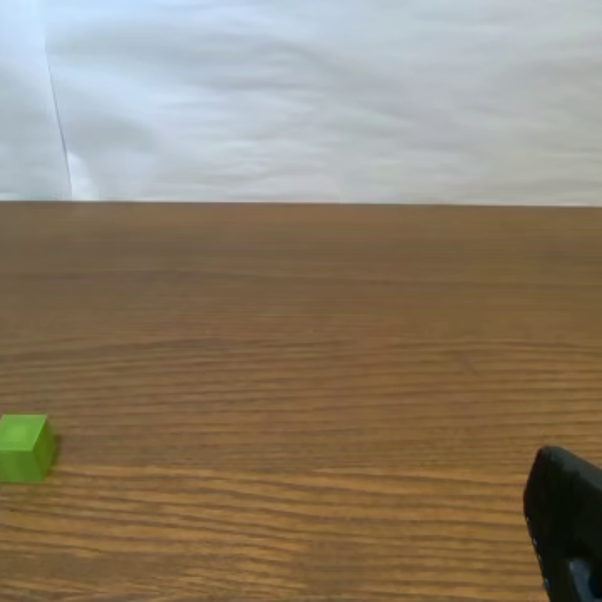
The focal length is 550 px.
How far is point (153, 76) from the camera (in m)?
0.56
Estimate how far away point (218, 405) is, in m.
0.35
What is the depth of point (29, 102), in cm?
58.0
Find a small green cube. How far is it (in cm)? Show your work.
Position in the image: (19, 445)
Edges: (20, 415), (20, 480)
Span in pixels = 480 - 415 = 65 px
Physical span ~ 3.5 cm
Depth = focal length * physical span / span in pixels = 550 * 3.5 / 65 = 29.6 cm
